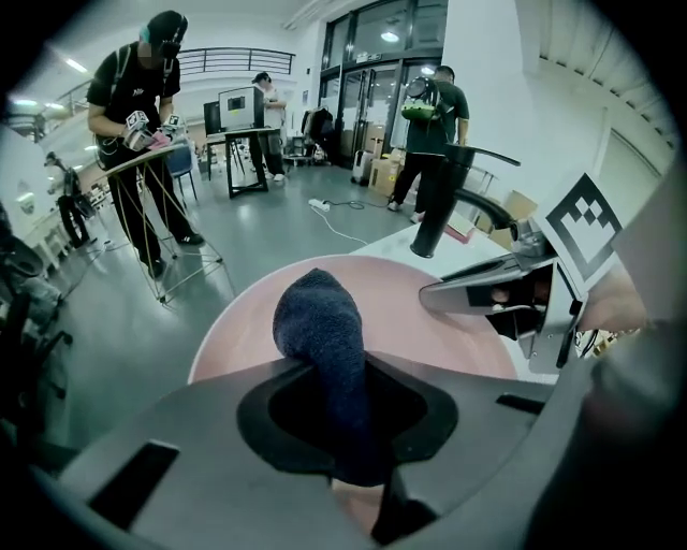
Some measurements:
Q1. Check the photo: how much farther is pixel (396, 125) than the dark cloth @ (318, 317)? In feet, please. Use a full sentence.
A1. The depth gap between the dark cloth @ (318, 317) and the farther pixel (396, 125) is 7.6 feet.

Q2. Check the photo: how much farther is pixel (222, 176) than pixel (407, 223)? In feet, please. Use a full sentence.
A2. The depth gap between pixel (407, 223) and the farther pixel (222, 176) is 2.7 feet.

Q3. Check the photo: how much farther is pixel (351, 126) than pixel (250, 182)? In feet, please. Use a full sentence.
A3. The depth gap between pixel (250, 182) and the farther pixel (351, 126) is 3.3 feet.

Q4. How far does pixel (396, 125) sit from the dark cloth @ (318, 317)? In feet, please. Use a full sentence.
A4. The real-world distance between the dark cloth @ (318, 317) and pixel (396, 125) is approximately 12.6 feet.

Q5. Checking: how far is pixel (342, 384) from my camera right now? In feet, please. Use a full sentence.
A5. The depth at pixel (342, 384) is 0.3 feet.

